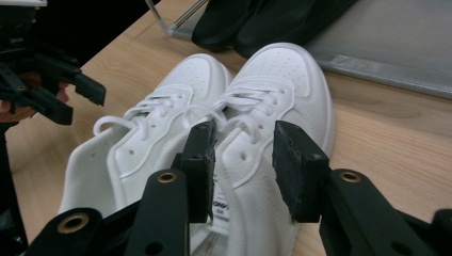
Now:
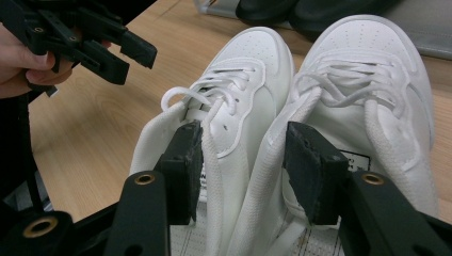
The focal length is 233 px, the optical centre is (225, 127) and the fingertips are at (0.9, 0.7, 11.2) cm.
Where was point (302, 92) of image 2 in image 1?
[194, 121]
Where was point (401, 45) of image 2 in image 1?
[304, 71]
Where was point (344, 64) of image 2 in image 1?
[245, 92]
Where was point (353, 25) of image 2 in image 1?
[271, 52]
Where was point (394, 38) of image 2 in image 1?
[300, 65]
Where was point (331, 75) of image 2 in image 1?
[228, 103]
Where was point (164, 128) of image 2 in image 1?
[93, 152]
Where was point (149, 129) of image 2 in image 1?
[76, 154]
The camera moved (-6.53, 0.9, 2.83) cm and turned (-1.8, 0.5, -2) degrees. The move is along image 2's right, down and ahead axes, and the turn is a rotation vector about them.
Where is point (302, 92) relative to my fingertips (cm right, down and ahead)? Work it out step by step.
Match in image 1: (194, 121)
Lens distortion: small
With the camera's turn undone = (194, 121) rotated by (1.8, -0.5, 2) degrees = (192, 113)
Disparity in x = 192 − 302 = -110 px
Pixels from centre = 192 − 225 = -33 px
Depth = (focal length × move right − pixels from centre × move ahead) / disparity = (233 × (-6.53) − (-33) × 2.83) / (-110) = (-1521.49 − (-93.39)) / (-110) = -1428.1 / (-110) = 13.0 cm
Right of the camera = (x − centre x) × depth / focal length = (302 − 225) × 13.0 / 233 = 4.3 cm
Down from the camera = (y − centre y) × depth / focal length = (92 − 127) × 13.0 / 233 = -2.0 cm
Offset = (right, down, depth) − fingertips = (4.3, -2.0, 13.0) − (0.9, 0.7, 11.2) = (3.4, -2.7, 1.8) cm
Between the fingers? no
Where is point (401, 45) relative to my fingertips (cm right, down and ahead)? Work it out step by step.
Match in image 1: (304, 71)
Lens distortion: small
With the camera's turn undone = (304, 71) rotated by (1.8, -0.5, 2) degrees = (304, 66)
Disparity in x = 304 − 401 = -97 px
Pixels from centre = 304 − 225 = 79 px
Depth = (focal length × move right − pixels from centre × move ahead) / disparity = (233 × (-6.53) − 79 × 2.83) / (-97) = (-1521.49 − 223.57) / (-97) = -1745.06 / (-97) = 18.0 cm
Right of the camera ≈ 13.8 cm
Down from the camera ≈ -6.4 cm
Offset = (right, down, depth) − fingertips = (13.8, -6.4, 18.0) − (0.9, 0.7, 11.2) = (12.9, -7.1, 6.8) cm
Between the fingers? no
